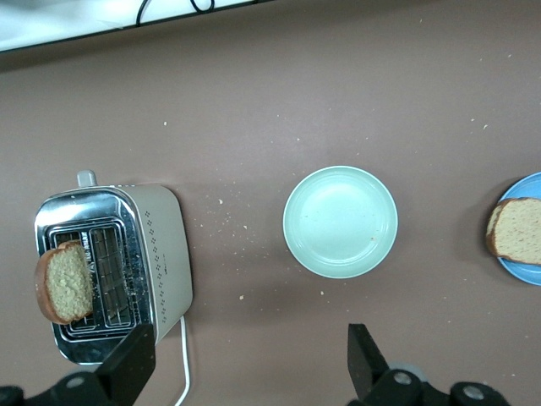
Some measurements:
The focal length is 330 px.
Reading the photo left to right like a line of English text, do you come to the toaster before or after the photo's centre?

Before.

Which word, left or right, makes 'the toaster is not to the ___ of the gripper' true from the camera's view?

Right.

